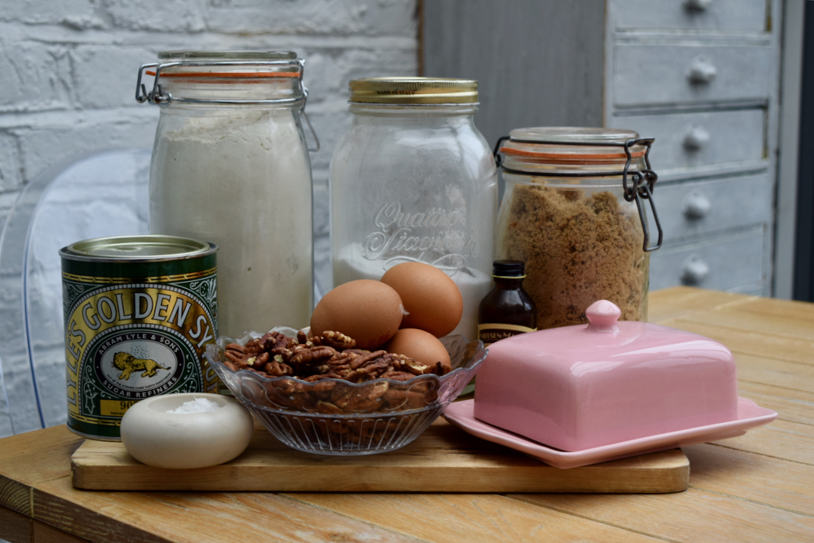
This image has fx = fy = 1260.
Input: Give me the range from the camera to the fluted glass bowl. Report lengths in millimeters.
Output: 658 mm.
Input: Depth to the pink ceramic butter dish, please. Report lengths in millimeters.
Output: 678 mm.
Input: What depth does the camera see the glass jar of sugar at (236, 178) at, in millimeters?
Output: 780 mm.
